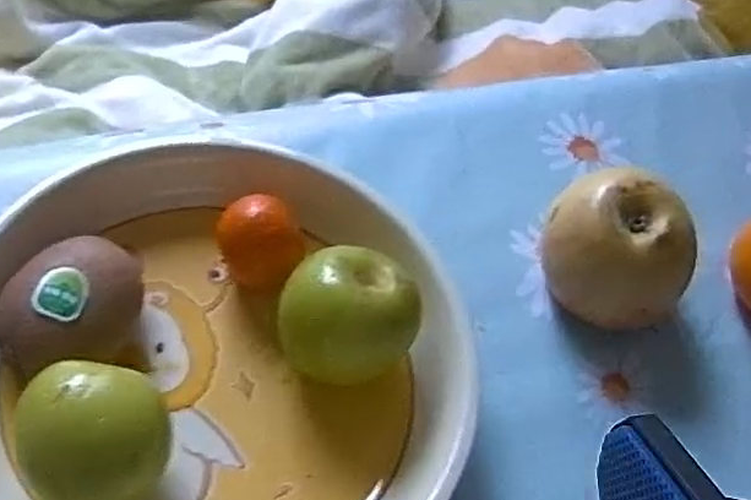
<question>Which horizontal direction must the white bowl at pixel column 151, row 177 itself travel to be centred in the picture?
[a] right
[b] left</question>
<answer>a</answer>
<question>Which way, up or down in the image, would the white bowl at pixel column 151, row 177 have to slide to end up at the green apple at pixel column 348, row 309?
[a] down
[b] up</question>
<answer>a</answer>
<question>Moving the green apple toward the white bowl at pixel column 151, row 177: is that a move to the left or to the right in this view?
[a] left
[b] right</question>
<answer>a</answer>
